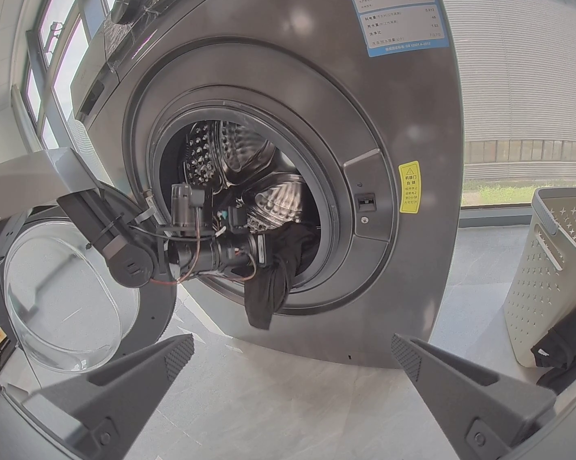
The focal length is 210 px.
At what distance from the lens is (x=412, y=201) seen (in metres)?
0.19

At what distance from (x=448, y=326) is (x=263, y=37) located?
0.71 meters

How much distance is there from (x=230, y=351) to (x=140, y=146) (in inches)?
25.24

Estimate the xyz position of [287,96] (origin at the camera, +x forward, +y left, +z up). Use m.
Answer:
(0.182, 0.000, 0.128)

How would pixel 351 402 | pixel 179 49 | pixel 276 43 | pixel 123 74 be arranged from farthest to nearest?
pixel 351 402
pixel 123 74
pixel 179 49
pixel 276 43

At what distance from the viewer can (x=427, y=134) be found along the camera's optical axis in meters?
0.15

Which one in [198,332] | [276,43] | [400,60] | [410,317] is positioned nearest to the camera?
[400,60]

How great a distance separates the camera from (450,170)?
16.2 cm

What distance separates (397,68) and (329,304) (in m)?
0.34

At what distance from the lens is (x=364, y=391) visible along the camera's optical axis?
417 millimetres

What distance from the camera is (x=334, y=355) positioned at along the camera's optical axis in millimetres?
465

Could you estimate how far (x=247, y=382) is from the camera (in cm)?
52.3

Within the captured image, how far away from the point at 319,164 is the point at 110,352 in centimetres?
45.8

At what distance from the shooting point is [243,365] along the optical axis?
573 millimetres

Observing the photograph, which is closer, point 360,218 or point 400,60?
point 400,60

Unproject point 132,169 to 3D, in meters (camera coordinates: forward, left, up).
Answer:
(0.329, 0.287, 0.112)

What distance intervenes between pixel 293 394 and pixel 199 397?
29.6cm

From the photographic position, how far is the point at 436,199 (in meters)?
0.18

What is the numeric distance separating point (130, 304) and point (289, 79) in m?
0.46

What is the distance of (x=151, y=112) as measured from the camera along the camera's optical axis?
0.793 feet

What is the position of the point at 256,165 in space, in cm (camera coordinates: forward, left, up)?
(57.0, 8.9, 18.2)

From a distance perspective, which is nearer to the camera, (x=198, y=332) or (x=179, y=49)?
(x=179, y=49)

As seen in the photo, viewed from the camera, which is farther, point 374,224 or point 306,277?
point 306,277
